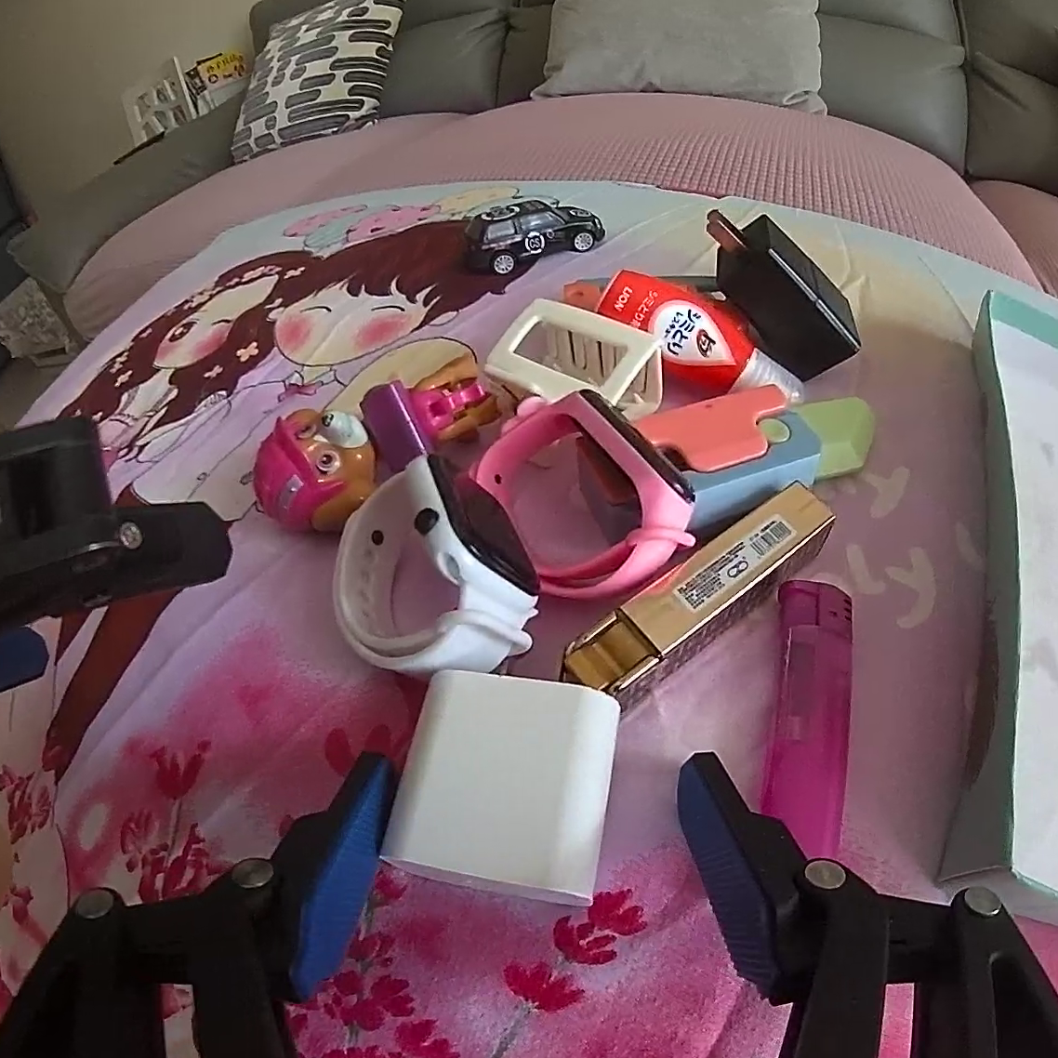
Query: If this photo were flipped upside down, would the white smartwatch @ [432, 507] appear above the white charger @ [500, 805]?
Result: no
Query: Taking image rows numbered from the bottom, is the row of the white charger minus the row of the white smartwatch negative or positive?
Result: negative
